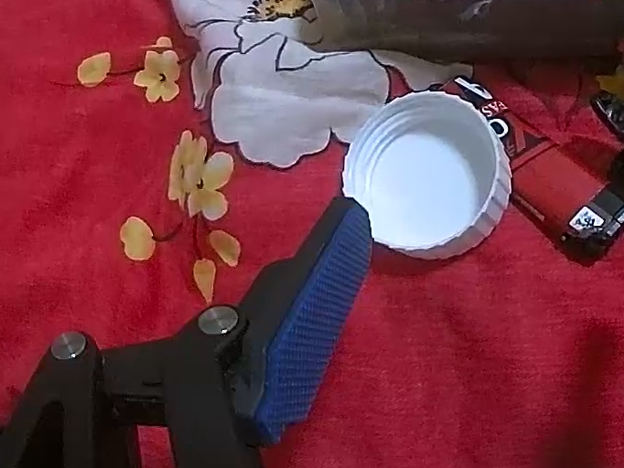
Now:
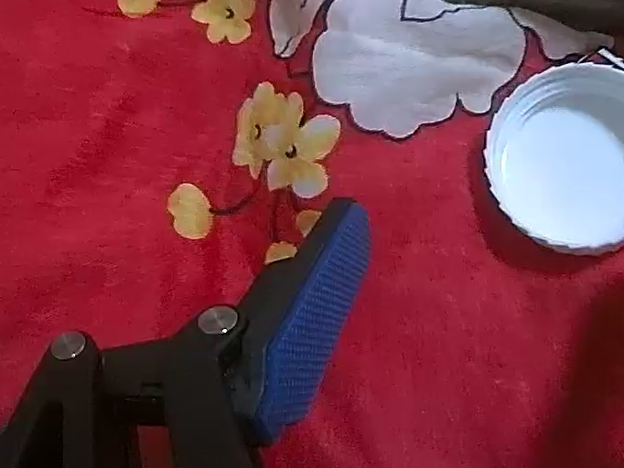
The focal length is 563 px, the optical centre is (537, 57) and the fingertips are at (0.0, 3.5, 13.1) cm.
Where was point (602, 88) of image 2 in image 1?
[444, 113]
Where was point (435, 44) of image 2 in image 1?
[306, 88]
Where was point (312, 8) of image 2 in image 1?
[211, 67]
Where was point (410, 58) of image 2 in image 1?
[286, 101]
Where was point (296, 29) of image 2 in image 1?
[205, 85]
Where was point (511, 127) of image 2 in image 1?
[371, 153]
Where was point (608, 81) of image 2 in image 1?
[448, 106]
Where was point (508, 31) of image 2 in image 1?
[370, 71]
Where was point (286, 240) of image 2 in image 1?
[207, 257]
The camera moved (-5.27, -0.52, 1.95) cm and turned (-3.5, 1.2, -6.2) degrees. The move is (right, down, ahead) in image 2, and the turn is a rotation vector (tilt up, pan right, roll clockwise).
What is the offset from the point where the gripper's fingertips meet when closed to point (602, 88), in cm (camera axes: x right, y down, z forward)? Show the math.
Match in image 1: (444, 113)
Lens distortion: small
Without the rotation = (444, 113) rotated by (3.5, -1.2, 6.2) degrees = (429, 68)
Shift in x = 429 - 602 = -173 px
Pixels from centre = 429 - 537 = -108 px
Depth = (focal length * move right - pixels from centre * move ahead) / shift = (563 * (-5.27) - (-108) * 1.95) / (-173) = (-2967.01 - (-210.6)) / (-173) = -2756.41 / (-173) = 15.9 cm
Right of the camera = (x - centre x) * depth / focal length = (602 - 537) * 15.9 / 563 = 1.8 cm
Down from the camera = (y - centre y) * depth / focal length = (88 - 57) * 15.9 / 563 = 0.9 cm
From the fingertips = (right, down, depth) - fingertips = (1.8, 0.9, 15.9) - (0.0, 3.5, 13.1) = (1.8, -2.6, 2.8) cm
Is that point where the fingertips would close? no
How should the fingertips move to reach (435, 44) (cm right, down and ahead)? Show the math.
Match in image 1: (306, 88)
Lens distortion: too large to triangulate
Estimated depth ≈ 15.9 cm
Right of the camera = (x - centre x) * depth / focal length = (435 - 537) * 15.9 / 563 = -2.9 cm
Down from the camera = (y - centre y) * depth / focal length = (44 - 57) * 15.9 / 563 = -0.4 cm
From the fingertips = (right, down, depth) - fingertips = (-2.9, -0.4, 15.9) - (0.0, 3.5, 13.1) = (-2.9, -3.9, 2.8) cm
Is that point where the fingertips would close? no
